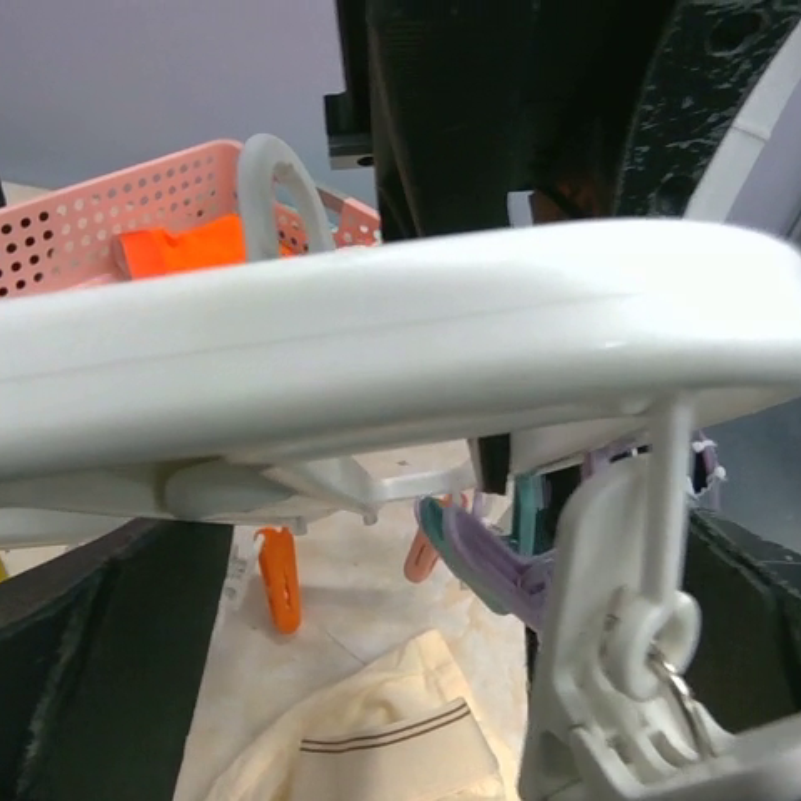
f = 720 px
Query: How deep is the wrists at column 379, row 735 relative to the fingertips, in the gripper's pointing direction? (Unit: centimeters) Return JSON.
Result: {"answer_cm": 0.7}
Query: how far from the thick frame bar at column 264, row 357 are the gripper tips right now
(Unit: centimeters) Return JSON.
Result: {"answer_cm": 9.9}
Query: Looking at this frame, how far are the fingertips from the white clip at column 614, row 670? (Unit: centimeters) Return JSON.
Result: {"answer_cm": 7.1}
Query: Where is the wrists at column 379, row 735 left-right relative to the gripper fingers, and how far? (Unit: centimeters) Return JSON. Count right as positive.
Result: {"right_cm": -2.2}
